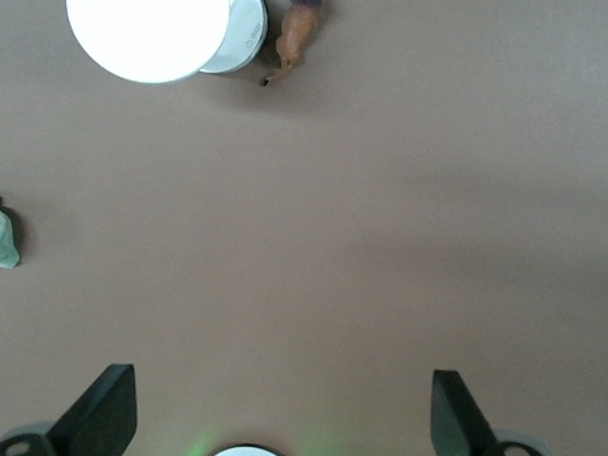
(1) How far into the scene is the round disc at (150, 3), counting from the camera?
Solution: About 0.363 meters.
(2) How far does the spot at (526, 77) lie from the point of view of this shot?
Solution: I'd estimate 0.573 meters.
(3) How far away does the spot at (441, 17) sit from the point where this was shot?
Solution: Roughly 0.561 meters.
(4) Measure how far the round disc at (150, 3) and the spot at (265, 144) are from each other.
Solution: It's about 0.265 meters.
